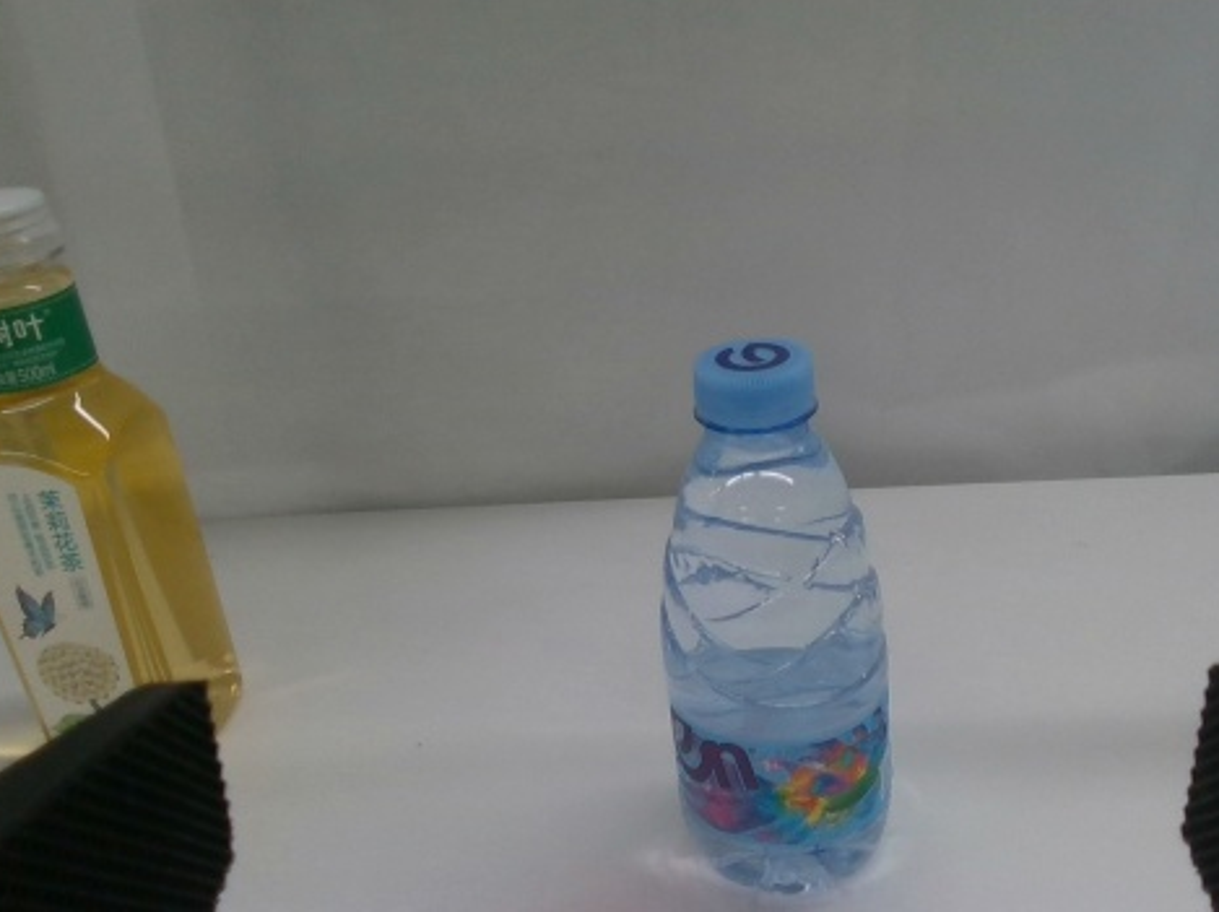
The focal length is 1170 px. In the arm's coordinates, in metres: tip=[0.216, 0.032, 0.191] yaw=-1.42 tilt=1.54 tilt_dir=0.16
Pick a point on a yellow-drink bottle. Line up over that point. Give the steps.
Yellow-drink bottle: at (71, 497)
Going straight down, the gripper lands: below the picture
Gap right in the picture ≈ -0.204 m
Gap up in the picture ≈ 0.243 m
Picture right, in the arm's axes = (cos(yaw), sin(yaw)) = (cos(-1.42), sin(-1.42)) = (0.150, -0.989)
Picture up, in the arm's axes = (-sin(yaw), cos(yaw)) = (0.989, 0.150)
Move = gap right * picture right + gap up * picture up = -0.204 * (0.150, -0.989) + 0.243 * (0.989, 0.150) = (0.210, 0.238) m
New position = tip + move = (0.216, 0.032) + (0.210, 0.238) = (0.426, 0.270) m
Length of the move = sqrt(0.210^2 + 0.238^2) = 0.317 m
Lined up before the move (within 0.02 m)? 0.317 >= 0.02, so no
